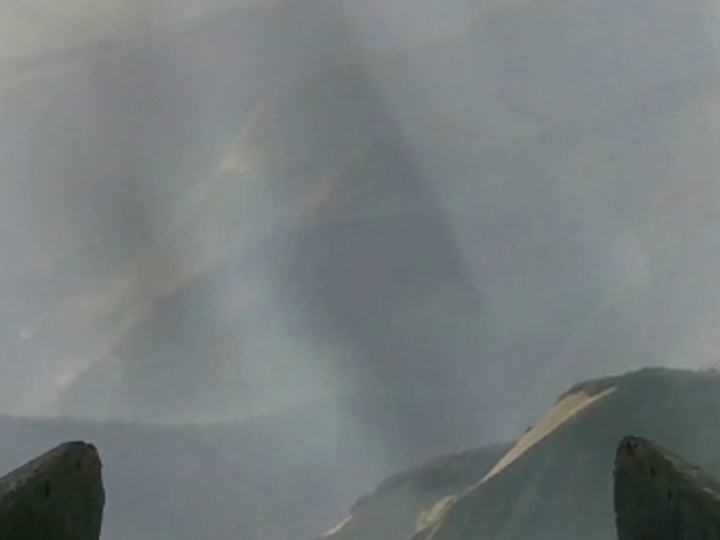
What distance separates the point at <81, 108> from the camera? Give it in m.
About 0.188 meters.
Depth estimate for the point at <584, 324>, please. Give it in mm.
It's about 199 millimeters away.
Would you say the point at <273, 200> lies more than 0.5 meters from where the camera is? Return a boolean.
False
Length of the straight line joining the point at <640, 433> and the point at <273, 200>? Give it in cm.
~10.1 centimeters
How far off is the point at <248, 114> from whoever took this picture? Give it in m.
Somewhere near 0.188 meters.
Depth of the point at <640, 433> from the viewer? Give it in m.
0.207 meters or so.
